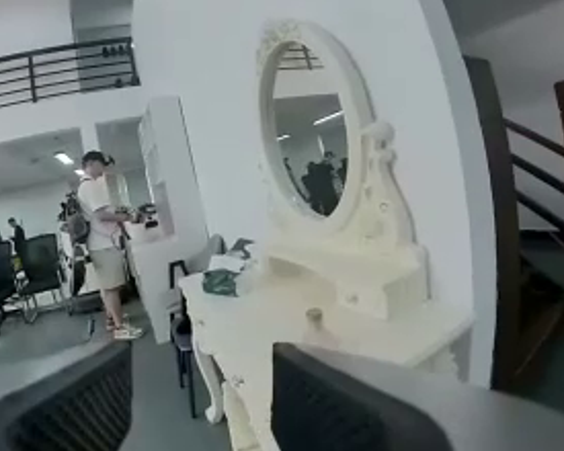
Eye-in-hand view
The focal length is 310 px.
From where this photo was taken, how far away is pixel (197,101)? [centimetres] 175.8 cm
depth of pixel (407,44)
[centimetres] 59.0 cm
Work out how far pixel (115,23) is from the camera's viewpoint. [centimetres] 344.1 cm
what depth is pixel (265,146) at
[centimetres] 113.0 cm
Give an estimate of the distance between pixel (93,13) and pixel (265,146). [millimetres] 4335 mm
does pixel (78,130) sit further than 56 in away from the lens Yes
